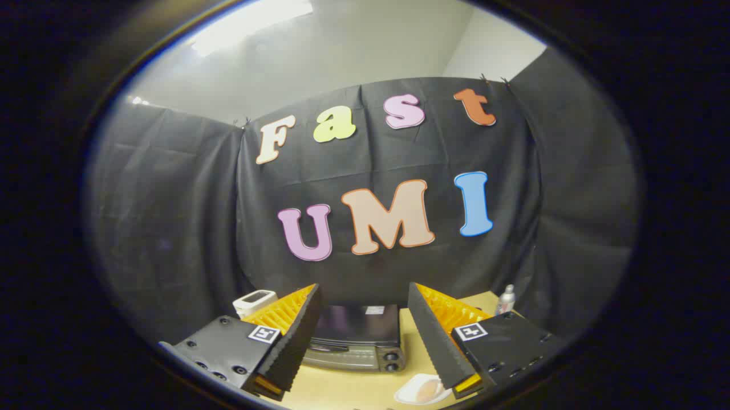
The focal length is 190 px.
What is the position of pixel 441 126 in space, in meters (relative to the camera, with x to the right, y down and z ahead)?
(0.331, -0.451, 0.725)

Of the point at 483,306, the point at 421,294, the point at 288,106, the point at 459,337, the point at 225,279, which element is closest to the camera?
the point at 459,337

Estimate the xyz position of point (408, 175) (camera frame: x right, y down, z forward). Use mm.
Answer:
(161, -174, 743)

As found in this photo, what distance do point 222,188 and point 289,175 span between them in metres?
0.473

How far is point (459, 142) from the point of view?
707mm

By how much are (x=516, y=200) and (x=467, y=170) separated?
28.7 cm

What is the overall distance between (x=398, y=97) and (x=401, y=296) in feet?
3.643

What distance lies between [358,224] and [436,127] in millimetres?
614

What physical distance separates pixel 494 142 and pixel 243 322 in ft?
3.251

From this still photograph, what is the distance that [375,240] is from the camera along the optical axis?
0.757 m

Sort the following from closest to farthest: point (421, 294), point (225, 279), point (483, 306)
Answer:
point (421, 294) → point (483, 306) → point (225, 279)

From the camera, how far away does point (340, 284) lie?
0.789 m

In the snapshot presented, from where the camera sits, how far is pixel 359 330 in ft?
1.228

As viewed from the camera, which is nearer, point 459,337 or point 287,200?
point 459,337

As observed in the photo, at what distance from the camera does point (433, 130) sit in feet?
2.403

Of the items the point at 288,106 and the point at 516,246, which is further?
the point at 288,106

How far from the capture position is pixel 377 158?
0.774 metres

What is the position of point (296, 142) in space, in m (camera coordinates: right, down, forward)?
(-0.386, -0.430, 0.877)

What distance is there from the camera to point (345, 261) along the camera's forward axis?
78.2 cm

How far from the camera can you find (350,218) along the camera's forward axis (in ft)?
2.547

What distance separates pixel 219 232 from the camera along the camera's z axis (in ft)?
2.584

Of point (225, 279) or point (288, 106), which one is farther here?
point (288, 106)

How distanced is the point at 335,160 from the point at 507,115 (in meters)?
0.953
